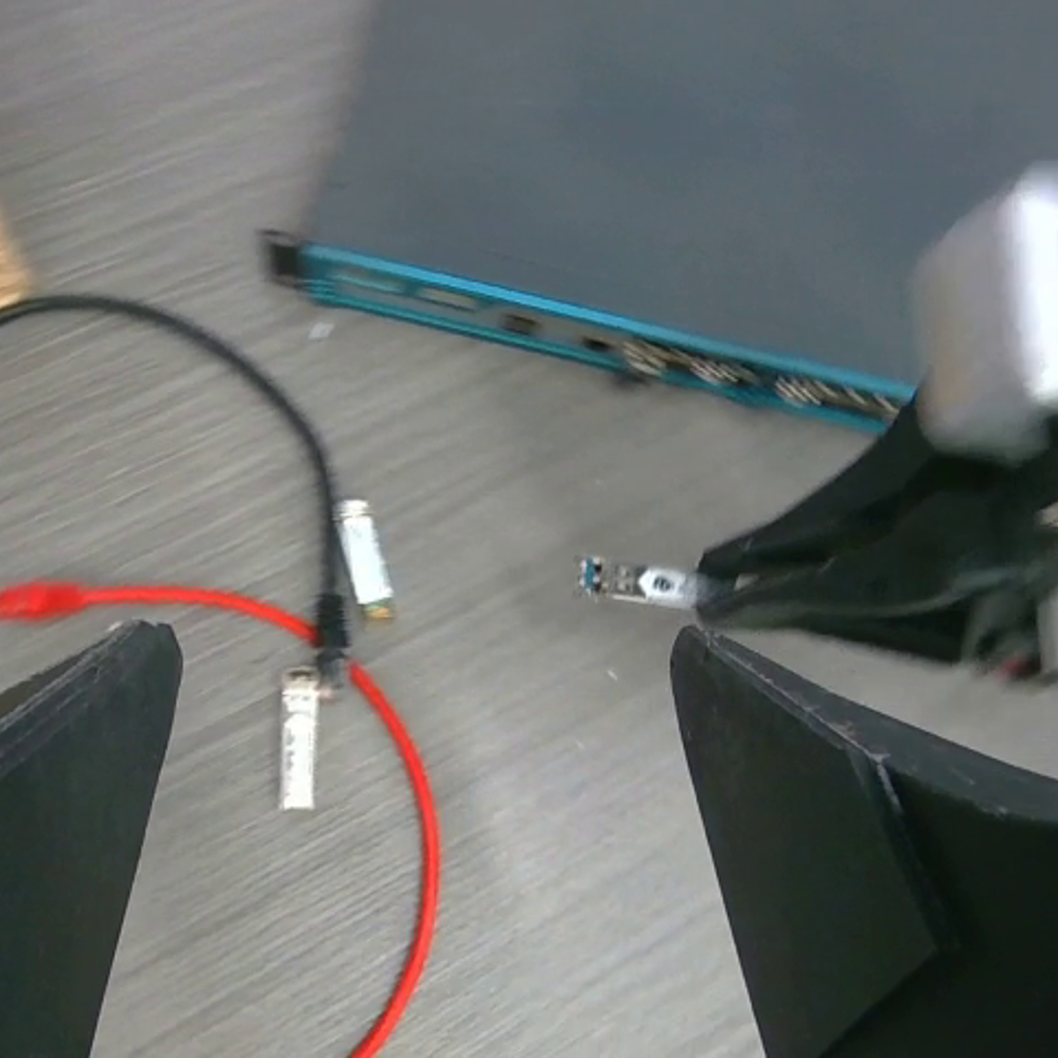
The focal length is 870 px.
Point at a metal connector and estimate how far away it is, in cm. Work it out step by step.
Pixel: (300, 695)
Endpoints: (297, 810), (302, 669)
Apparent span = sqrt((302 - 297)^2 + (810 - 669)^2) = 141 px
True span: about 5.4 cm
Distance = focal length * true span / apparent span = 870 * 5.4 / 141 = 33.3 cm
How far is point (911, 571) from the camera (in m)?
0.21
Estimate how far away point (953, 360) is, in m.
0.15
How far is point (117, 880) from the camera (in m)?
0.12
